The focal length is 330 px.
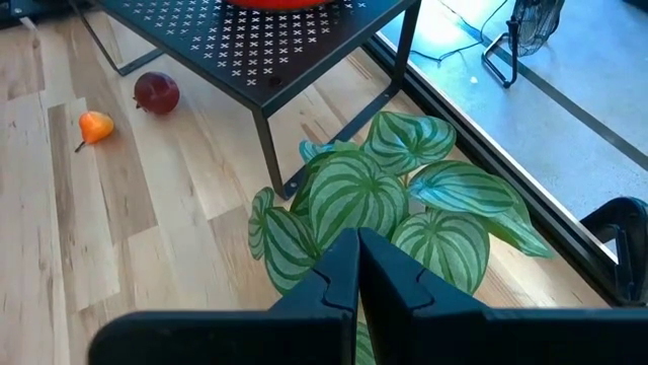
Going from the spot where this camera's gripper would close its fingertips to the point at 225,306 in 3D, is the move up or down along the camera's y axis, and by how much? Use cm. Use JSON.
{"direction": "down", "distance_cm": 8.7}

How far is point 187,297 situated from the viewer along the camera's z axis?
28.4cm

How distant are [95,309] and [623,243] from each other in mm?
456

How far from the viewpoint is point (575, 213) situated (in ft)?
4.166

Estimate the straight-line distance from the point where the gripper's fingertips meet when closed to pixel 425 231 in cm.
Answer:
8.1

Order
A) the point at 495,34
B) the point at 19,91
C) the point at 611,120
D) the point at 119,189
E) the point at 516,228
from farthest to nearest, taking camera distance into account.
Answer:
the point at 495,34 > the point at 611,120 > the point at 19,91 > the point at 119,189 > the point at 516,228

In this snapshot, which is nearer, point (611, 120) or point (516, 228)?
point (516, 228)

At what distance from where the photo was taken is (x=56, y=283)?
29.2 centimetres

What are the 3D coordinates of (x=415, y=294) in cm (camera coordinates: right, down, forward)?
(1.6, 2.1, 6.3)

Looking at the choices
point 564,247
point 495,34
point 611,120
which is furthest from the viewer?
point 495,34

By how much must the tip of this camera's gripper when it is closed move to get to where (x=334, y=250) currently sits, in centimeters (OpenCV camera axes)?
(-1.0, -0.1, -2.4)

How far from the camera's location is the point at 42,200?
0.338 meters

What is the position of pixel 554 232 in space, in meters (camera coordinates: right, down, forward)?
(0.206, 0.046, 0.301)

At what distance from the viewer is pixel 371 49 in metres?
0.454

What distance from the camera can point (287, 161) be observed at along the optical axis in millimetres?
363

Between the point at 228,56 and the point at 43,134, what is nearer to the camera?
the point at 228,56

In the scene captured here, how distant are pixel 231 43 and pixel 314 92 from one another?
0.581 ft

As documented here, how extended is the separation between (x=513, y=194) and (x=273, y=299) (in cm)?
20.5

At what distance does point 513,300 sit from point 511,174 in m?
0.123

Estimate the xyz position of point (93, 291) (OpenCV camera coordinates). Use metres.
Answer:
(-0.210, 0.096, 0.288)

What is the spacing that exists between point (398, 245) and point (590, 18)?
2.599 meters

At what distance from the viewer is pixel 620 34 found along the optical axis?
6.219 feet

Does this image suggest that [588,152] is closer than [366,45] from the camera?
No

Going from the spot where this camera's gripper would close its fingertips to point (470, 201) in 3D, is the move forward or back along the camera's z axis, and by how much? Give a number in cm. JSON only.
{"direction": "forward", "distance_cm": 7.2}

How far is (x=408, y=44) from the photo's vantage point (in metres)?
0.369

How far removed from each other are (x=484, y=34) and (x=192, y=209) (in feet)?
6.757

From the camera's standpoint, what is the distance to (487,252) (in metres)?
0.182
